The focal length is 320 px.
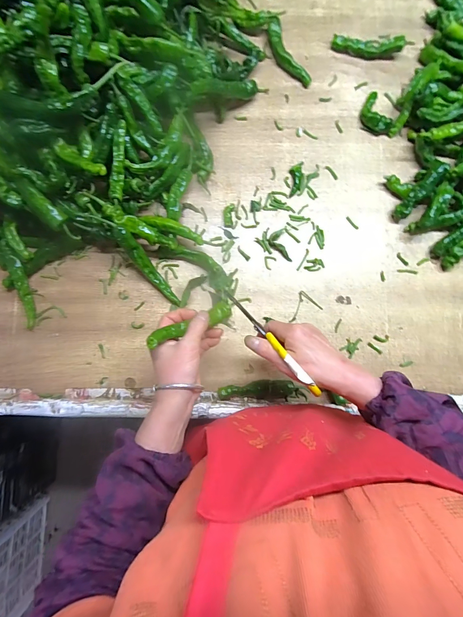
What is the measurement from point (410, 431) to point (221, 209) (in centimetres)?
42.4

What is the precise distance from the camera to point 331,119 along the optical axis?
571mm

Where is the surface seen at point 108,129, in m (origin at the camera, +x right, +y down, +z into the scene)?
(-0.181, -0.263, 0.464)

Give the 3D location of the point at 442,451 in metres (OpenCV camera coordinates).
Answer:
(0.209, 0.142, 0.313)

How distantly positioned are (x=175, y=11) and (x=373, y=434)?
0.66 metres

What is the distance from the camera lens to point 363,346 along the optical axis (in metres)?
0.53

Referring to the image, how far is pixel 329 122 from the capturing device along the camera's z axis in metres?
0.57

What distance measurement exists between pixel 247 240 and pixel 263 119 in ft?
0.74

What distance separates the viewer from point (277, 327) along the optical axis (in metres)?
0.40

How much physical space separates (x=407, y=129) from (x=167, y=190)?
0.44 m

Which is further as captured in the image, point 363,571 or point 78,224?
point 78,224

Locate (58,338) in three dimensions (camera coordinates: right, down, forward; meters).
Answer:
(-0.290, 0.050, 0.528)

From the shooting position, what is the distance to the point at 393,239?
552mm

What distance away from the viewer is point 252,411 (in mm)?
419

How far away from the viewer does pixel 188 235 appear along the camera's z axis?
20.11 inches

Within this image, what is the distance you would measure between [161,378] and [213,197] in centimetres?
33.5

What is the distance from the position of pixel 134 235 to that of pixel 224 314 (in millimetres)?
205

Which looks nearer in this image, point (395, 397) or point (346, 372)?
point (395, 397)

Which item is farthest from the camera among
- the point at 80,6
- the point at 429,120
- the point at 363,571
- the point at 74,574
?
the point at 429,120

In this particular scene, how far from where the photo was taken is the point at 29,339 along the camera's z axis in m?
0.53

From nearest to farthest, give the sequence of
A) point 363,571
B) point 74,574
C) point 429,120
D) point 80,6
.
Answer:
point 363,571
point 74,574
point 80,6
point 429,120

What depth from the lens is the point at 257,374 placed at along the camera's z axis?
521mm
